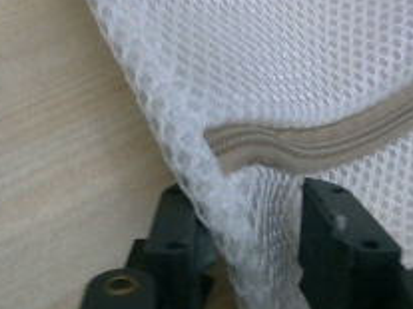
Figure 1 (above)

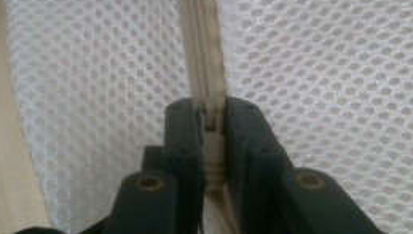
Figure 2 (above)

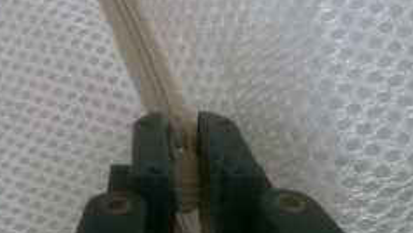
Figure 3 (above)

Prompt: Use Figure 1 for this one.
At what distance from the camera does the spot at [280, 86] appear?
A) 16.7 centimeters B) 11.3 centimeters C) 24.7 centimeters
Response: B

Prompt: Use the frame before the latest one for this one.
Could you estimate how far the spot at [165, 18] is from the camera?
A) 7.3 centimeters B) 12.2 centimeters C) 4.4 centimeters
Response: B

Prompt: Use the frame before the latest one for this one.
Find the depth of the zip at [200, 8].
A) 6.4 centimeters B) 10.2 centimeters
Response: B

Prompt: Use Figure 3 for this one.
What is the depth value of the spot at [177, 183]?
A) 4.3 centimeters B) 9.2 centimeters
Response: B

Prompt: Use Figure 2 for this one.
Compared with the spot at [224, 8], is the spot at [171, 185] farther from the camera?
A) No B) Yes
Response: A

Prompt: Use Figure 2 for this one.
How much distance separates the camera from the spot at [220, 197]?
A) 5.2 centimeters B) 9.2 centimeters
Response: B

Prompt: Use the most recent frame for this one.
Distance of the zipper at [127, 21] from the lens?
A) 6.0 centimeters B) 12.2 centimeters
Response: B

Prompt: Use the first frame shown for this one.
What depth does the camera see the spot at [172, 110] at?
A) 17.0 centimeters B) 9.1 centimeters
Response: B

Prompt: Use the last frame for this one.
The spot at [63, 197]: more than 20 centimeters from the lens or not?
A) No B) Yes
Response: A

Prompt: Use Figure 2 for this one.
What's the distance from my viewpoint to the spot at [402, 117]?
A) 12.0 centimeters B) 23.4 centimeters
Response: A

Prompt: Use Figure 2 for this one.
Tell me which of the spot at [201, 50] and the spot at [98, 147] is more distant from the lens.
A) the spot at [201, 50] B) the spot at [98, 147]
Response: B

